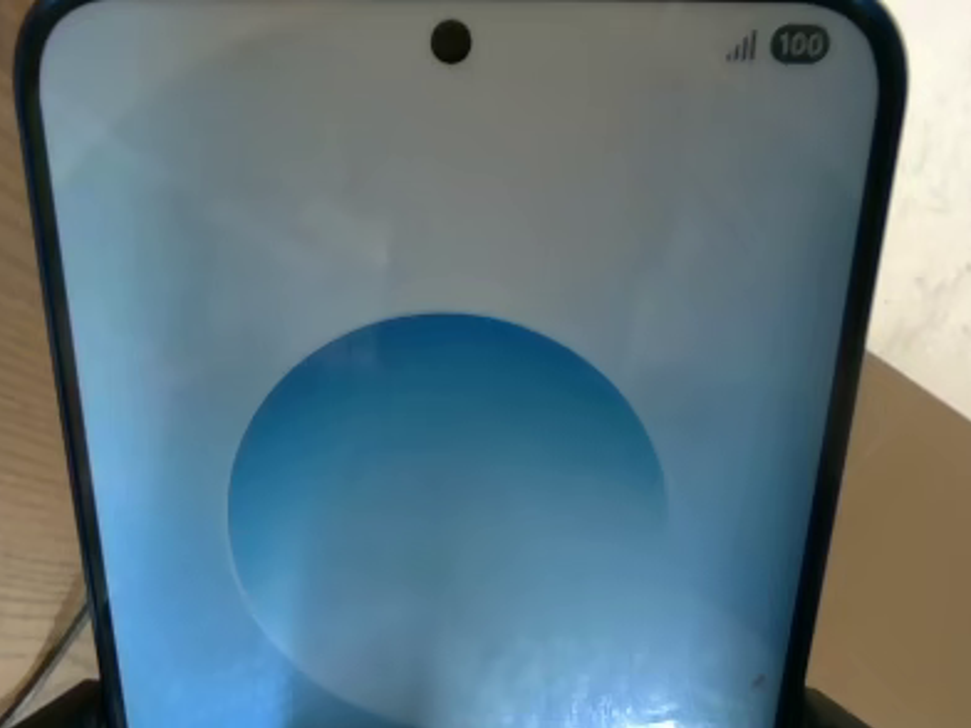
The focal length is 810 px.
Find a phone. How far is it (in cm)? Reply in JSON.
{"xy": [459, 238], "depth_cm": 7.1}
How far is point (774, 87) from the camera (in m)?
0.065
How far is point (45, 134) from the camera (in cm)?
6.9
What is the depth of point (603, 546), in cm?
7.9
